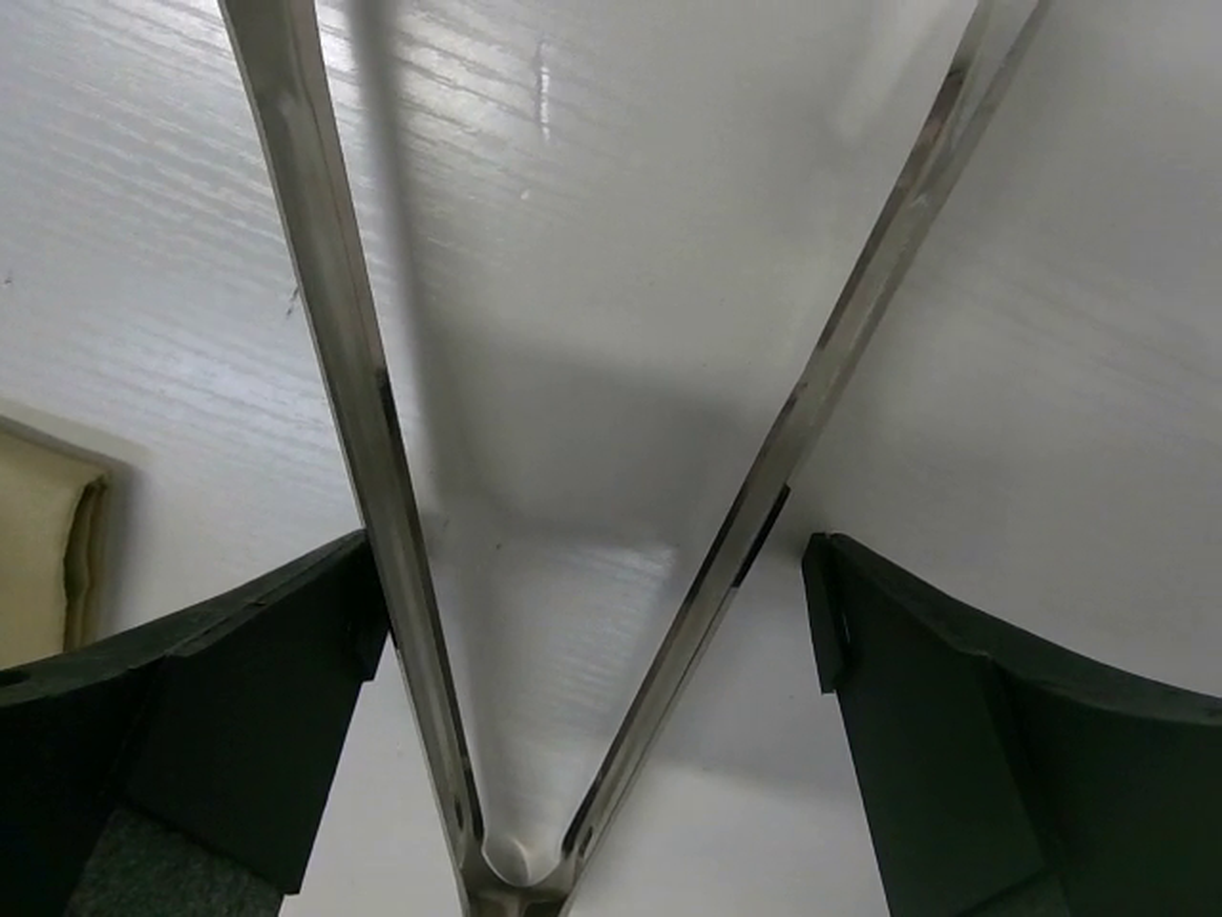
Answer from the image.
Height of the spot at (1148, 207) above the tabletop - 0.000 m
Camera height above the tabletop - 0.132 m
